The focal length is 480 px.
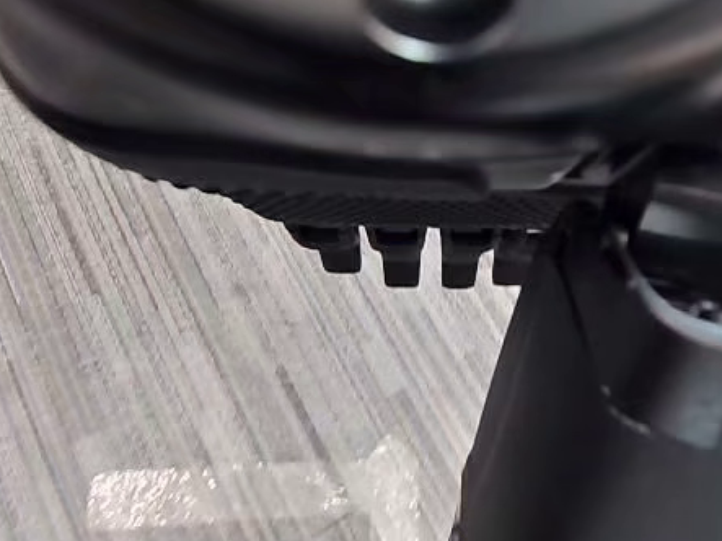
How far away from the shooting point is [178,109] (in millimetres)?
56

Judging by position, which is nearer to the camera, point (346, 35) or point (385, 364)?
point (346, 35)

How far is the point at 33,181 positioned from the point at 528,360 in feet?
2.49

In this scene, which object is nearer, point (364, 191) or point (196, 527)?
point (364, 191)

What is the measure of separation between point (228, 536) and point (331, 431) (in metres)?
0.16

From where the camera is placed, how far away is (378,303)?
0.65 metres

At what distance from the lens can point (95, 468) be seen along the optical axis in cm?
56.3

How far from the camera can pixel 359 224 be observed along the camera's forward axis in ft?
0.28

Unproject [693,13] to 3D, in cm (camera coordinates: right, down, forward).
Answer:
(3.0, -2.3, 4.2)

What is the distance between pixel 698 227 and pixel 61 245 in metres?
0.72

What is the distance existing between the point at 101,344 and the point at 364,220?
2.010ft

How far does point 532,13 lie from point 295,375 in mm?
591

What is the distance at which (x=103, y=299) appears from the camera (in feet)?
2.07

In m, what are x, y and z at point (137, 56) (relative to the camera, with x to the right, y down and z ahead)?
(-0.021, -0.020, 0.053)

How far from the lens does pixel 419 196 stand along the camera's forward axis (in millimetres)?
64

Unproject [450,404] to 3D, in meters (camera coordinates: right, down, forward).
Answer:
(0.115, 0.173, 0.602)

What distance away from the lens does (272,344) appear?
2.028 ft

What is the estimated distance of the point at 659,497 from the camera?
4.0cm

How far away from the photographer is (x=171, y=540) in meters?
0.54

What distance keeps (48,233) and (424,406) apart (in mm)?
502

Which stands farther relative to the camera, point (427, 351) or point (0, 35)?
point (427, 351)
